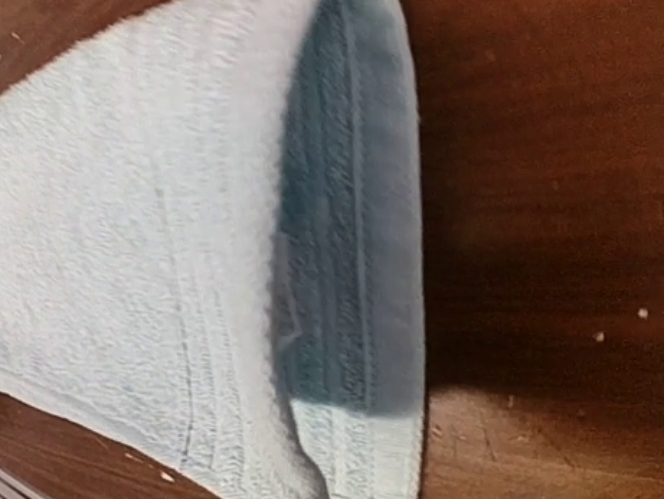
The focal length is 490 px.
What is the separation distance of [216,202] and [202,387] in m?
0.066

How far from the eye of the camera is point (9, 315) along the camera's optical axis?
8.46 inches

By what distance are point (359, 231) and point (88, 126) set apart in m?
0.105

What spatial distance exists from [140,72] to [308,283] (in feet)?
0.274

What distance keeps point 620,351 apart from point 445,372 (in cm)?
4.5

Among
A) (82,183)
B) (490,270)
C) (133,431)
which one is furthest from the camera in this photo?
(133,431)

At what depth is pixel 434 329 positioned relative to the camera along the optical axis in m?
0.119

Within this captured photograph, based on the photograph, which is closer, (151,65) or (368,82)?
(368,82)

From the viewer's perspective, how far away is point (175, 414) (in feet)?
0.553

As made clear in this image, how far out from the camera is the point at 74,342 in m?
0.190

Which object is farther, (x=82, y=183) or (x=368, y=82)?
(x=82, y=183)

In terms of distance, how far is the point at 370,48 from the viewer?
0.351 ft

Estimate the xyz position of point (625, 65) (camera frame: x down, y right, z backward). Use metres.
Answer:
(-0.039, 0.062, -0.085)

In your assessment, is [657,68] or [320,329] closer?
[657,68]

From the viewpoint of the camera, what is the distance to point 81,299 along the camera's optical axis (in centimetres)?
17.8

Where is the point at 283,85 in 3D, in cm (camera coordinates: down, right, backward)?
(-3.8, -1.1, -10.9)

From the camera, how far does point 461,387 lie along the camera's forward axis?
0.391ft

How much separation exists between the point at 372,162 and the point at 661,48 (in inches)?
2.83

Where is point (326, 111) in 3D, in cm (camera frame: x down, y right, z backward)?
(-3.3, -0.1, -11.4)

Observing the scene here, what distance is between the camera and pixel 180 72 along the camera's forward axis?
0.129 metres

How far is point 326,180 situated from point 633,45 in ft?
0.257

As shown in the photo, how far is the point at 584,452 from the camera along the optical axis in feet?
0.350

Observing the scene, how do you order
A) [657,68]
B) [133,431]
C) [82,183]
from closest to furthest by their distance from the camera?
[657,68], [82,183], [133,431]
